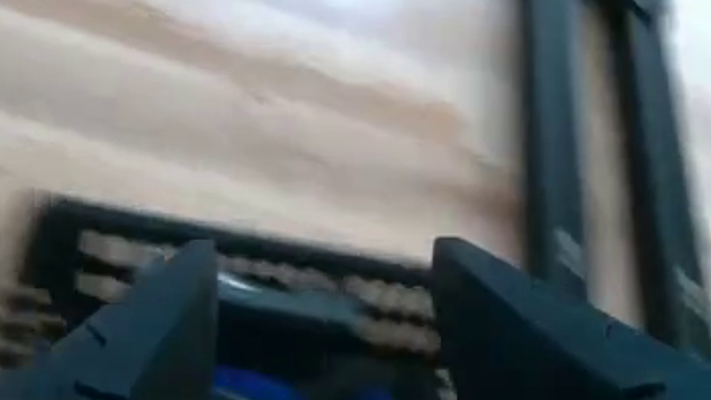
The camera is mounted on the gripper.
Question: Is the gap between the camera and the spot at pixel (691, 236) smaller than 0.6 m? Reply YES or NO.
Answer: YES.

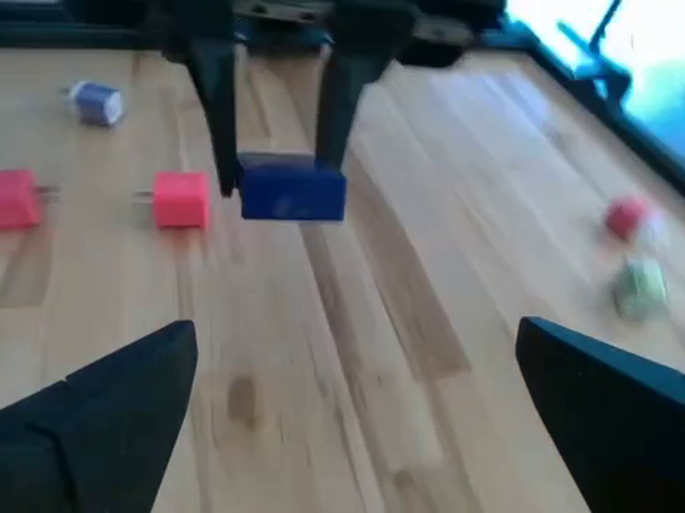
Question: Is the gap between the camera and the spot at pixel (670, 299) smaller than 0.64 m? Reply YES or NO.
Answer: YES.

